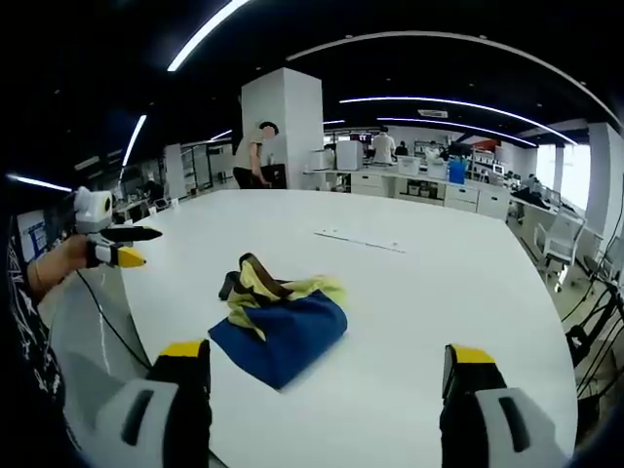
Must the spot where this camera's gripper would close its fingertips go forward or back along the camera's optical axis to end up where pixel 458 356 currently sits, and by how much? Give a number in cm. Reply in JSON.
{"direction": "back", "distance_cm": 5.1}

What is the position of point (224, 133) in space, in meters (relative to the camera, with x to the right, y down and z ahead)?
(-3.100, -3.720, 5.249)

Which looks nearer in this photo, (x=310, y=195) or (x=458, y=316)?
(x=458, y=316)

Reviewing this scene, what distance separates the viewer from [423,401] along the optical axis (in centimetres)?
17.5

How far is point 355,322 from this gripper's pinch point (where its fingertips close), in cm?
20.1

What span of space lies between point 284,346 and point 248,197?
1287 millimetres

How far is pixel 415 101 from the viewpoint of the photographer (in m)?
4.074

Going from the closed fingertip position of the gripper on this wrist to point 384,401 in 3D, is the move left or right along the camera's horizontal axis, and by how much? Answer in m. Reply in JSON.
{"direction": "right", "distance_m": 0.063}

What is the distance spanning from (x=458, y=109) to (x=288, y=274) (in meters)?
6.441

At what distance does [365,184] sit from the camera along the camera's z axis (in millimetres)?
2353

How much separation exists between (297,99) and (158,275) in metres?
3.155

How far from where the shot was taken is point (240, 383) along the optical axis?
0.212m

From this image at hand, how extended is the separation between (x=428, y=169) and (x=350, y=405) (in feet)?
8.097

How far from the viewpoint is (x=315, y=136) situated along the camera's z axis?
306.0 centimetres

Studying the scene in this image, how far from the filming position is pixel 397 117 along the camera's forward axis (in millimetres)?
5188

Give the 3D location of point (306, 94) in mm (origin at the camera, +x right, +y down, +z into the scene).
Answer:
(-250, -2527, 2629)

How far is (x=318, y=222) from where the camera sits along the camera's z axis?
748mm

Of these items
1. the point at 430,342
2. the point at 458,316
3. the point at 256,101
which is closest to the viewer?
the point at 430,342

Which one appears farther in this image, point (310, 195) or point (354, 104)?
point (354, 104)

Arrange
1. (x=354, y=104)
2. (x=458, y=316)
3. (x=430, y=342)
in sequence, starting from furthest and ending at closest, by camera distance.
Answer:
(x=354, y=104), (x=458, y=316), (x=430, y=342)

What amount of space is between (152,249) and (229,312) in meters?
0.617

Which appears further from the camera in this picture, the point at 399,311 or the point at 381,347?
the point at 399,311

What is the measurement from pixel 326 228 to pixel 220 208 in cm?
77.8

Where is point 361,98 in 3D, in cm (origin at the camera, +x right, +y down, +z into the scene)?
(97.8, -377.0, 406.1)

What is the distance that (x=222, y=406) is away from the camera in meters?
0.177

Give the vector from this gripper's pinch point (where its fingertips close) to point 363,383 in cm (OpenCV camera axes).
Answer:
(4.0, 11.2, 8.6)

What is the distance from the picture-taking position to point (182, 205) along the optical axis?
4.730 ft
